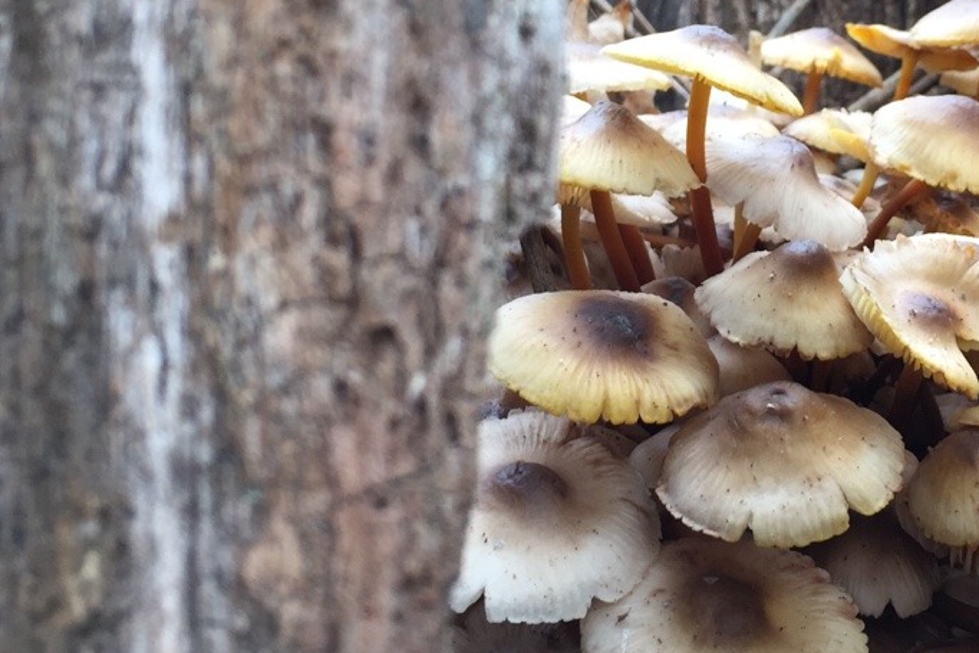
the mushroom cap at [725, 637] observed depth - 22.0 cm
